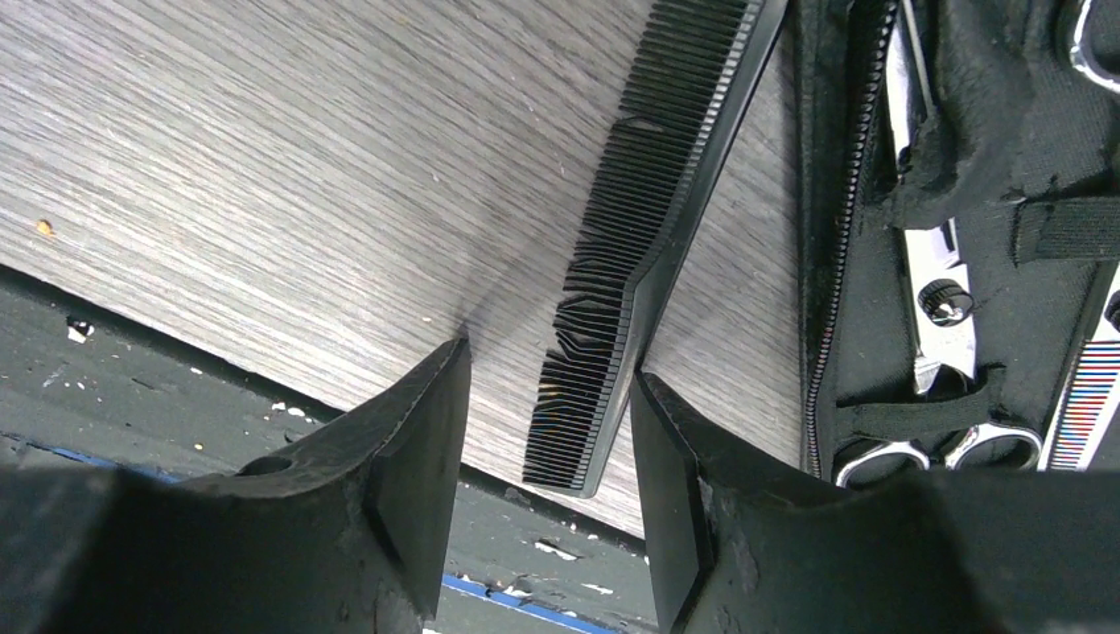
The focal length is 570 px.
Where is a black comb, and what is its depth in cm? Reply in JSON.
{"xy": [705, 45], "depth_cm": 10.0}
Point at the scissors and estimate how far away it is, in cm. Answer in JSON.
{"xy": [939, 293], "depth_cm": 11.7}
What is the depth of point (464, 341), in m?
0.146
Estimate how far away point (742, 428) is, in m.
0.168
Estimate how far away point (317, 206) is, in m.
0.124
